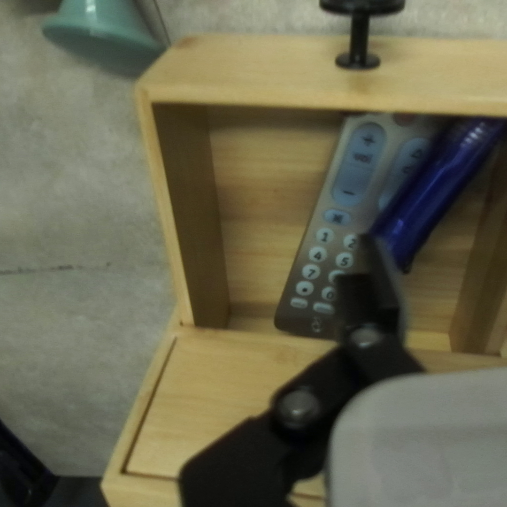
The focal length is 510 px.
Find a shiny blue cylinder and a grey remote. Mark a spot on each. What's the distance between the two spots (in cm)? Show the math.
Shiny blue cylinder: at (446, 188), depth ≈ 21.0 cm
Grey remote: at (328, 235), depth ≈ 24.9 cm
Offset across the image ≈ 5.0 cm
Depth offset = 24.9 - 21.0 = 3.9 cm
Distance = √(offset across the image² + depth offset²) = √(5.0² + 3.9²) = 6.3 cm
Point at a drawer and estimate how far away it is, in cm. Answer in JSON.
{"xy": [362, 80], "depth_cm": 18.0}
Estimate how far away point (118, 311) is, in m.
0.389
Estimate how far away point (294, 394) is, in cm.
10.3
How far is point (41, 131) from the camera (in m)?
0.289
